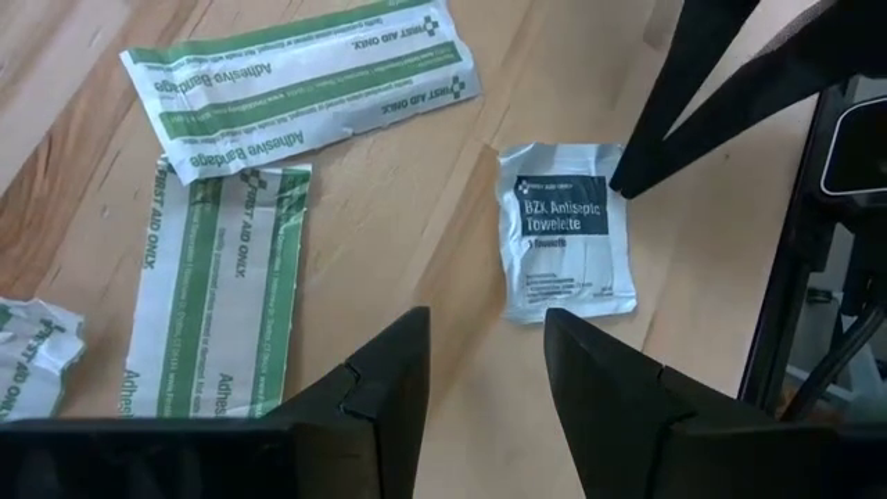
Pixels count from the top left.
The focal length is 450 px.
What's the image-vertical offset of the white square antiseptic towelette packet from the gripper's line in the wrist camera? Up by 0.008 meters
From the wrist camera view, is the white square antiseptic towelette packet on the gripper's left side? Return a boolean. False
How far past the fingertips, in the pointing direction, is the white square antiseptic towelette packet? ~0.036 meters
